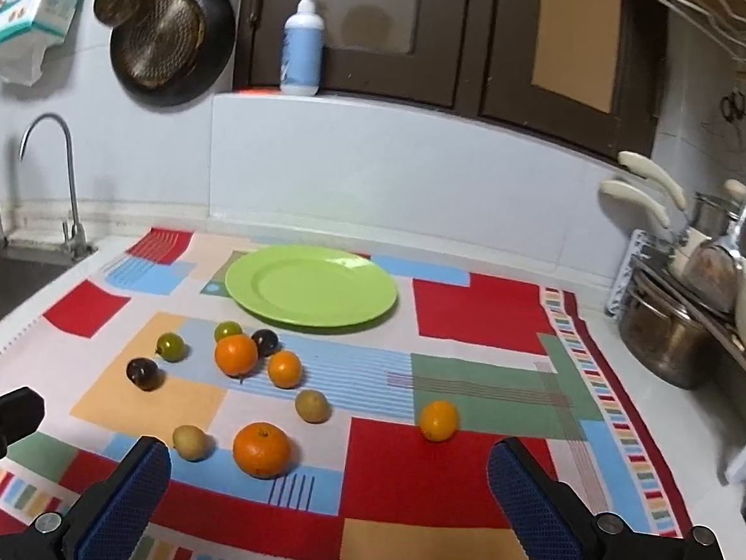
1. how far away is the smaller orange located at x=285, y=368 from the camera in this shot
Maybe 33.8 cm.
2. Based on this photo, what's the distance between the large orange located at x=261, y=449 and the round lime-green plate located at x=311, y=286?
About 29.5 cm apart.
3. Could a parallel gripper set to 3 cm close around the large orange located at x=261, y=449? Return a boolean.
false
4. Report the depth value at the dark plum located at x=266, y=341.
Approximately 37.6 cm.
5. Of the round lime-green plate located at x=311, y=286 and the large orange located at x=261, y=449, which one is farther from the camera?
The round lime-green plate is farther.
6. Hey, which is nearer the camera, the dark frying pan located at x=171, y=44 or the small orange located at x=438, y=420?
The closer one is the small orange.
